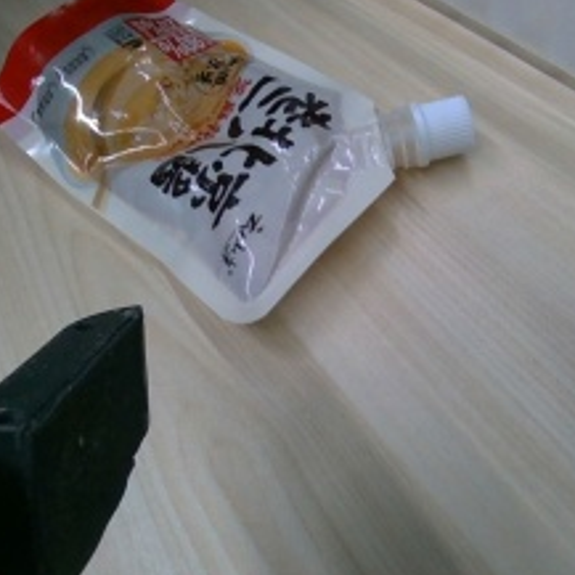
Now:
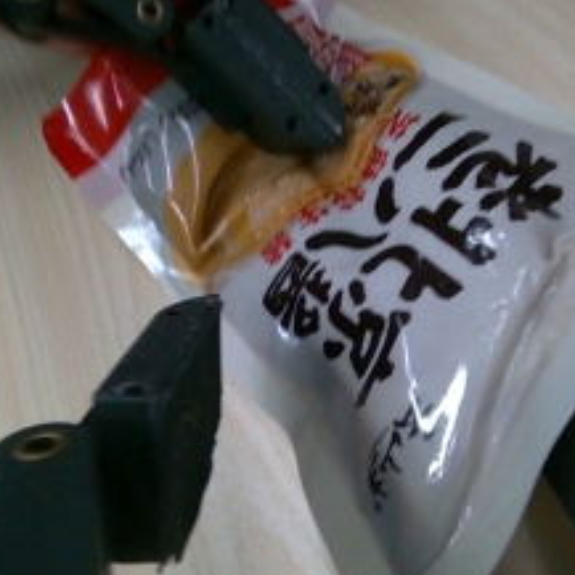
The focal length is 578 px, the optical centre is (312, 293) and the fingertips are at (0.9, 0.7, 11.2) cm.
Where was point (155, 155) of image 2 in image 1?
[56, 96]
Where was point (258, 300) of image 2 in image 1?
[146, 179]
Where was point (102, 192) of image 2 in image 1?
[18, 129]
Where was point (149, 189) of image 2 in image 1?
[53, 122]
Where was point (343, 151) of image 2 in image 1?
[207, 105]
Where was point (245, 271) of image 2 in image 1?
[133, 164]
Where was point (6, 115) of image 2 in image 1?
out of view
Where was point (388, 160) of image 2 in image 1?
[234, 107]
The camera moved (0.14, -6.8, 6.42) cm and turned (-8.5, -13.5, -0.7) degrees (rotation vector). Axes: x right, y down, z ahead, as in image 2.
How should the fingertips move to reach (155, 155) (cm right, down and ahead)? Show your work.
In image 1: (56, 96)
Lens distortion: small
With the camera's turn undone = (56, 96) rotated by (8.5, 13.5, 0.7) degrees = (199, 11)
Disparity in y = 11 - 155 = -144 px
Pixels from centre = 11 - 293 = -282 px
Depth = (focal length · move down - pixels from centre · move ahead) / disparity = (578 · (-6.8) - (-282) · 6.42) / (-144) = (-3930.4 - (-1810.44)) / (-144) = -2119.96 / (-144) = 14.7 cm
Right of the camera = (x - centre x) · depth / focal length = (155 - 312) · 14.7 / 578 = -4.0 cm
Down from the camera = (y - centre y) · depth / focal length = (155 - 293) · 14.7 / 578 = -3.5 cm
Offset = (right, down, depth) - fingertips = (-4.0, -3.5, 14.7) - (0.9, 0.7, 11.2) = (-4.9, -4.2, 3.5) cm
Between the fingers? no
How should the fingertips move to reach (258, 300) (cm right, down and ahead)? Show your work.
In image 1: (146, 179)
Lens distortion: small
With the camera's turn undone = (146, 179) rotated by (8.5, 13.5, 0.7) degrees = (285, 91)
Disparity in y = 91 - 300 = -209 px
Pixels from centre = 91 - 293 = -202 px
Depth = (focal length · move down - pixels from centre · move ahead) / disparity = (578 · (-6.8) - (-202) · 6.42) / (-209) = (-3930.4 - (-1296.84)) / (-209) = -2633.56 / (-209) = 12.6 cm
Right of the camera = (x - centre x) · depth / focal length = (258 - 312) · 12.6 / 578 = -1.2 cm
Down from the camera = (y - centre y) · depth / focal length = (300 - 293) · 12.6 / 578 = 0.2 cm
Offset = (right, down, depth) - fingertips = (-1.2, 0.2, 12.6) - (0.9, 0.7, 11.2) = (-2.1, -0.5, 1.4) cm
Between the fingers? maybe
